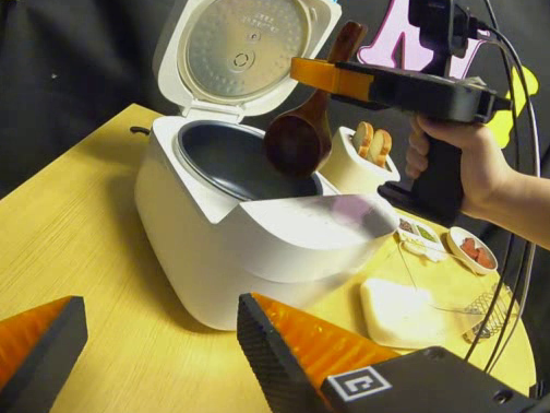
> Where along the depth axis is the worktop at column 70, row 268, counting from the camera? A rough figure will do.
Roughly 33 cm.
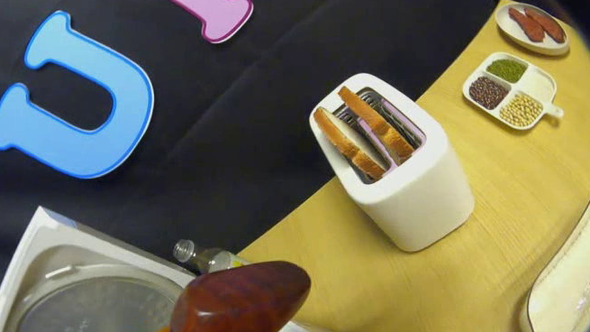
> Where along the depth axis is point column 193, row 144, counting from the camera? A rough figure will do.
Roughly 49 cm.
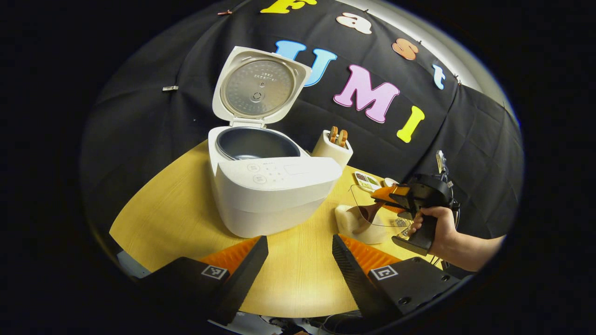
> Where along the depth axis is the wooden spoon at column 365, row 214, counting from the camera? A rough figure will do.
Roughly 36 cm.
